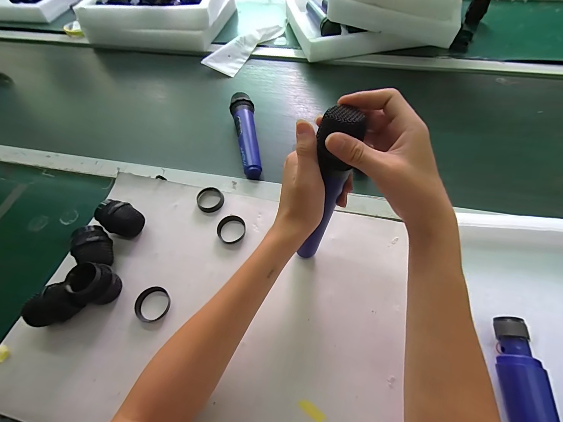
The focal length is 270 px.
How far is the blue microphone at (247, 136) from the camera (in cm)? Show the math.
Edge pixels: (240, 91), (250, 179)
True size parallel to the image plane: about 16.7 cm
Size in pixels = sqrt((250 - 240)^2 + (179 - 91)^2) = 89 px
Depth = focal length * true size / size in pixels = 270 * 16.7 / 89 = 50.7 cm
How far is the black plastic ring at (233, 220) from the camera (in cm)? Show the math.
Edge pixels: (230, 215), (230, 244)
True size parallel to the image plane: about 4.5 cm
Size in pixels = 244 - 215 = 29 px
Depth = focal length * true size / size in pixels = 270 * 4.5 / 29 = 41.9 cm
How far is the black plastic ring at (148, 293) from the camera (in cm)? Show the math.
Edge pixels: (152, 286), (152, 322)
True size parallel to the image plane: about 4.8 cm
Size in pixels = 322 - 286 = 36 px
Depth = focal length * true size / size in pixels = 270 * 4.8 / 36 = 36.0 cm
